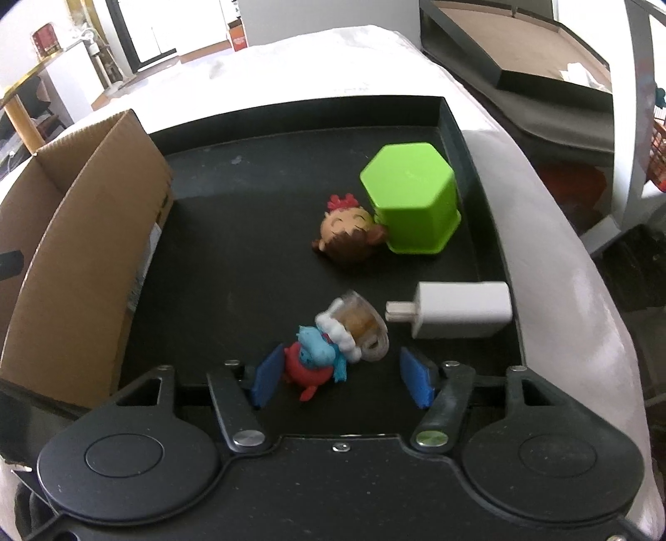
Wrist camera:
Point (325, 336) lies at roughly 12.6 cm from the camera.
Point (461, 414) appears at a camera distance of 6.5 cm.
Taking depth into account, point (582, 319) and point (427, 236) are 11.0 cm apart.
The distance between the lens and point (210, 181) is 24.0 cm.
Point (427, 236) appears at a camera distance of 16.7 cm.
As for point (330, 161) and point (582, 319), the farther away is point (330, 161).
